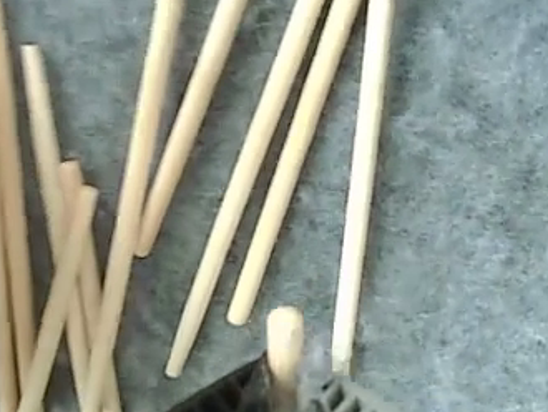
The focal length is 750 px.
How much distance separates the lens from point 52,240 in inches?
7.99

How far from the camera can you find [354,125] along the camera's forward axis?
0.184m

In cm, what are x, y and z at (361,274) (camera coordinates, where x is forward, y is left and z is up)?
(19.5, -2.3, -1.8)

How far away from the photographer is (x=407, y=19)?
175mm

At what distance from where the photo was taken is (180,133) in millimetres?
188

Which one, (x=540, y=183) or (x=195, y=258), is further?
(x=195, y=258)

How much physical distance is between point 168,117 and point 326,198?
1.75 inches

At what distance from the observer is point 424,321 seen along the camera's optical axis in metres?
0.197

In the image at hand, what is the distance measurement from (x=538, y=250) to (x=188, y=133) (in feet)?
0.303

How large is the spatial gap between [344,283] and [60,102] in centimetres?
8.6

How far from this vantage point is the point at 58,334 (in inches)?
8.29

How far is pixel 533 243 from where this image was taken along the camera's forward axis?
0.186 meters

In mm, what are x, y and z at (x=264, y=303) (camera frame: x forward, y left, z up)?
(203, 3, -27)

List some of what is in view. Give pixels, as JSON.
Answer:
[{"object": "held chopstick", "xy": [284, 338]}]

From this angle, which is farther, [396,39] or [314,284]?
[314,284]

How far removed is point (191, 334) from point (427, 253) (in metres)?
0.068

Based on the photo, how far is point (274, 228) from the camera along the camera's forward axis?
0.192m

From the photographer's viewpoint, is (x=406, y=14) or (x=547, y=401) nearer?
(x=406, y=14)
